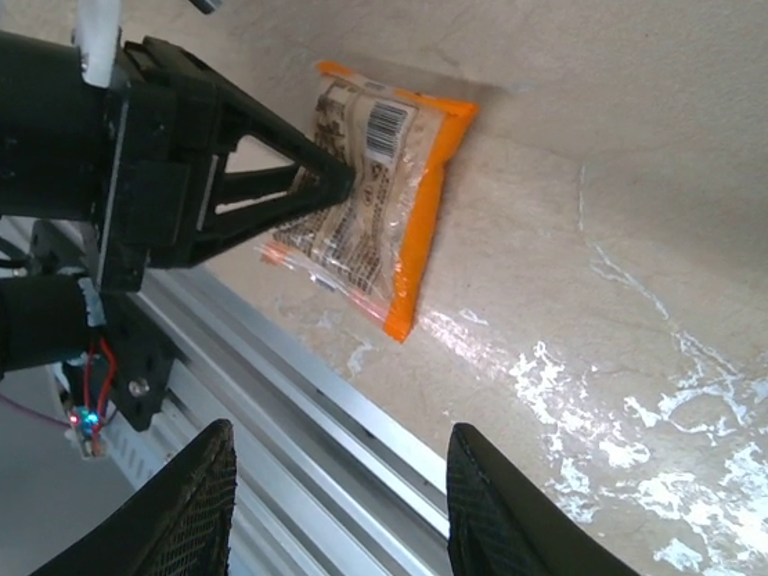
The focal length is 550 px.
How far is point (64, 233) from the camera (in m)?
0.43
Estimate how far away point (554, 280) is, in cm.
18.9
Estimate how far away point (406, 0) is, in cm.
22.0
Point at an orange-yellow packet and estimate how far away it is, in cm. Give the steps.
Pixel: (364, 248)
Opposite edges: (337, 289), (397, 89)
Size in the image = sqrt((397 - 337)^2 + (289 - 89)^2) = 209 px
Physical size: about 8.6 cm
Depth = focal length * physical size / size in the image = 550 * 8.6 / 209 = 22.6 cm
